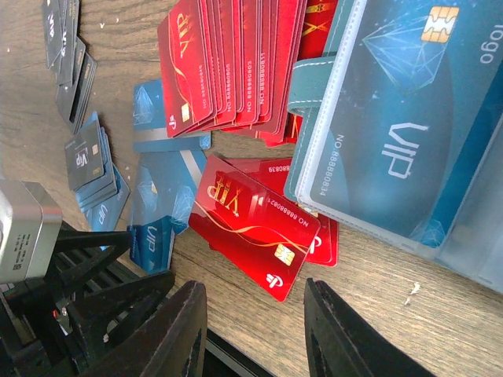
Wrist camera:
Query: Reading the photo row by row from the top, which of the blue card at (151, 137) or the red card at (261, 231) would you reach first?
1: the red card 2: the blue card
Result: 2
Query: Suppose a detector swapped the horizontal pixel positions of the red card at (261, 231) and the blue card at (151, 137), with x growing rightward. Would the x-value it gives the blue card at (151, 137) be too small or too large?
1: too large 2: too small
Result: 1
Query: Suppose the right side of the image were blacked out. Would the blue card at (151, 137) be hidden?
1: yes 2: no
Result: 2
